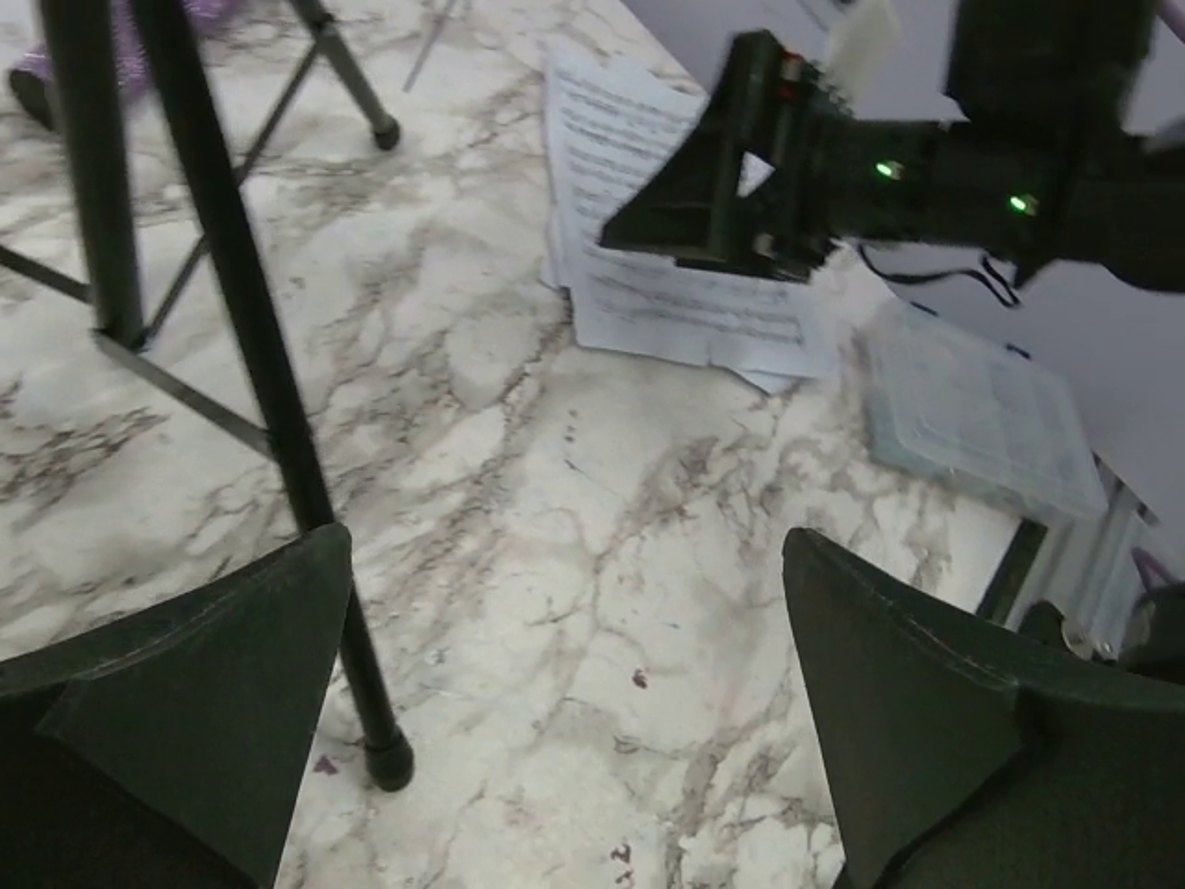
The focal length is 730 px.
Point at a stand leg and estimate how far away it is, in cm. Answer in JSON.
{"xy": [87, 112], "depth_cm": 21.6}
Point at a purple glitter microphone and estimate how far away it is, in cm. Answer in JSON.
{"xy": [34, 84], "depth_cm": 34.4}
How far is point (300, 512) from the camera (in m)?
0.222
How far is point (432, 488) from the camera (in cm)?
36.7
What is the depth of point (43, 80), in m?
0.340
